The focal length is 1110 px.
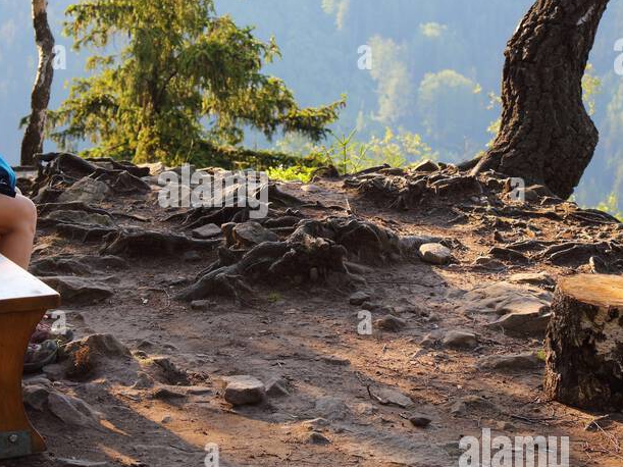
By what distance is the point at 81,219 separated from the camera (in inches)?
289

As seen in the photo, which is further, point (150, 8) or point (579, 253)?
point (150, 8)

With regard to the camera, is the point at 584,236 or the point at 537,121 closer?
the point at 584,236

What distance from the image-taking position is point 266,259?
643 cm

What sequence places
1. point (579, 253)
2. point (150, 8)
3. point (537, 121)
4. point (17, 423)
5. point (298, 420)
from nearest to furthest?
point (17, 423)
point (298, 420)
point (579, 253)
point (537, 121)
point (150, 8)

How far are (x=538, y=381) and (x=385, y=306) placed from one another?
1.22 meters

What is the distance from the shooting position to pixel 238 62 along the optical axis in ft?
69.0

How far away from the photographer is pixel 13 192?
4.53 meters

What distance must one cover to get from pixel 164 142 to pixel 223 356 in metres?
15.9

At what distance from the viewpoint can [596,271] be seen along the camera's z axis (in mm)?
7019

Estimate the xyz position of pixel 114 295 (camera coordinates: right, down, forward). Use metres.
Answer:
(-1.10, 0.35, 6.13)

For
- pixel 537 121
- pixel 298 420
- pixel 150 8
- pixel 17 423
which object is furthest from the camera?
pixel 150 8

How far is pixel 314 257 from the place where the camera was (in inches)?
253

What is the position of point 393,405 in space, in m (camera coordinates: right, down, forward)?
(0.35, 0.74, 4.82)

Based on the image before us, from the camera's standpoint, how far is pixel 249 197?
25.2ft

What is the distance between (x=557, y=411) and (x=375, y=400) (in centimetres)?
77

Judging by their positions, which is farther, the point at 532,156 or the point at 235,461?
the point at 532,156

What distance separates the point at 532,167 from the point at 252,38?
541 inches

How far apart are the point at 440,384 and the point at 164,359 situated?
1.27 m

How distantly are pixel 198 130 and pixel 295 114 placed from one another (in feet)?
6.44

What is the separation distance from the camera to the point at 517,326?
5.83 m

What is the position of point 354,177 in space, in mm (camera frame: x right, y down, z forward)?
(346, -455, 9140)

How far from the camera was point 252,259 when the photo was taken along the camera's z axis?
6.40m
